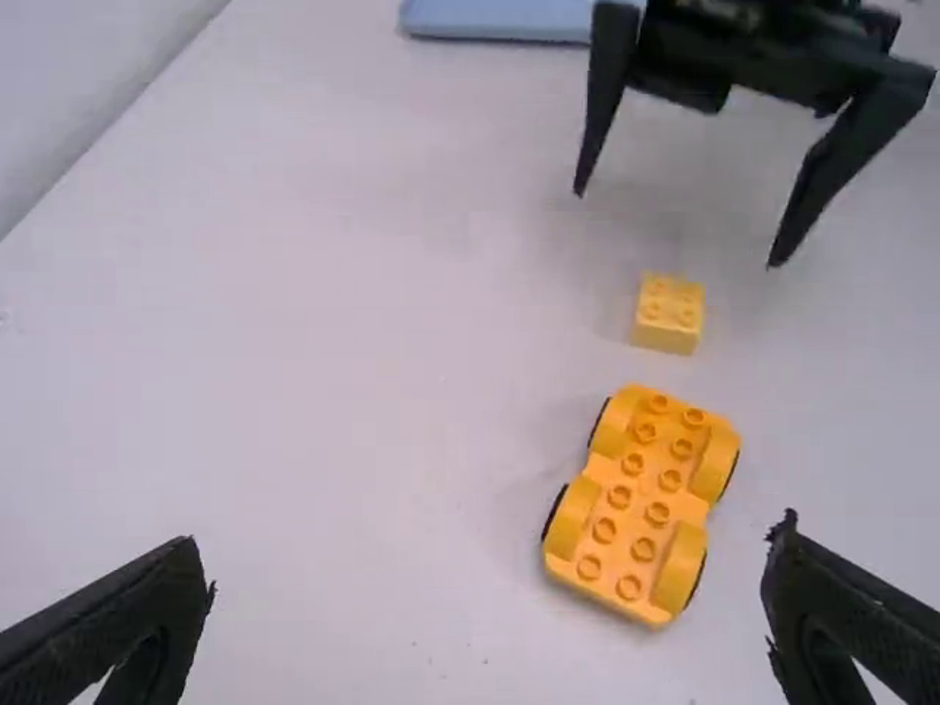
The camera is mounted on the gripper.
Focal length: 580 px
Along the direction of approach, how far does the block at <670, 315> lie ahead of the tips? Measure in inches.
7.8 in
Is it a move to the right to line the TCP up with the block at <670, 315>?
yes
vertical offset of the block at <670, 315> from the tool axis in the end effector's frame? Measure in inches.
down by 1.4 in
